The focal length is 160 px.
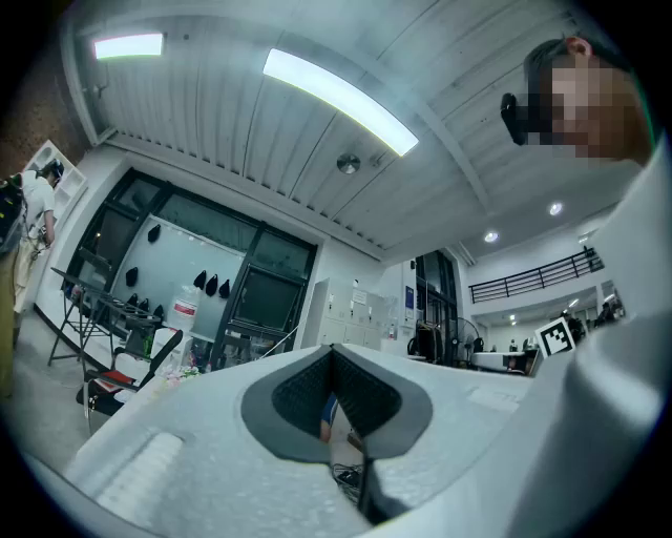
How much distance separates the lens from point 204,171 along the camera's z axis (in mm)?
1666

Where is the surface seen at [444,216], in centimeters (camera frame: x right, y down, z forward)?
(160.5, -71.5, 195.7)

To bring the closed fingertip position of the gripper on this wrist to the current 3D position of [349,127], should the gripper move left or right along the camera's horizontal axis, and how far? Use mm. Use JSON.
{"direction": "right", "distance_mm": 146}

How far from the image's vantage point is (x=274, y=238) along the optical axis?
2.50 metres

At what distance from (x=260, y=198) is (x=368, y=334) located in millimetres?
2324

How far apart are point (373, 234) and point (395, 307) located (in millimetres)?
1435

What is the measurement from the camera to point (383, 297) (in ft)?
7.02

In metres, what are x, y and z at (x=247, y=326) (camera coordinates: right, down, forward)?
(-1.102, 0.769, 1.833)

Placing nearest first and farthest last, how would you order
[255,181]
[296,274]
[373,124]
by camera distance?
[373,124] < [255,181] < [296,274]

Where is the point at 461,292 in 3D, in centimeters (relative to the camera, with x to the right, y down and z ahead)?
(508.5, 103.2, 525.2)

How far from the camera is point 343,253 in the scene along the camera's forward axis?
2609 mm

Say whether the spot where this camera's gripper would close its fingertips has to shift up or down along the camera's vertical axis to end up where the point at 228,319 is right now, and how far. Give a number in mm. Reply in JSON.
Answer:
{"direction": "down", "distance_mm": 612}

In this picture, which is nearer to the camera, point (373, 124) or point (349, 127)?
point (373, 124)

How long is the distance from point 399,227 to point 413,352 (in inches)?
93.55

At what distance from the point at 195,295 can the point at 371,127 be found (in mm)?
2088

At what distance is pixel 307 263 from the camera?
8.760 feet

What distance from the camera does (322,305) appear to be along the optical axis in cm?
171.1

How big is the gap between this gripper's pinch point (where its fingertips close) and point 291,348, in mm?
2277

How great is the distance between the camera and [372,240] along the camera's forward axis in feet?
9.24

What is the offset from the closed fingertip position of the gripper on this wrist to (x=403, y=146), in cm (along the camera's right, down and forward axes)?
(53.3, -97.3, 87.6)

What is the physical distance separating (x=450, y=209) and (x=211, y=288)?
3353mm

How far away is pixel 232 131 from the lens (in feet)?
4.29

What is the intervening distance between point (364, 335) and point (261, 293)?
1533 millimetres

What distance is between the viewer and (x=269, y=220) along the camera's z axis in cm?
226.0

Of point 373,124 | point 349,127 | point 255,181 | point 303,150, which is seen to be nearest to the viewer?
point 373,124

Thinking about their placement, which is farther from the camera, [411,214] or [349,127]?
[411,214]

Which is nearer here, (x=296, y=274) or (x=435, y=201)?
(x=435, y=201)
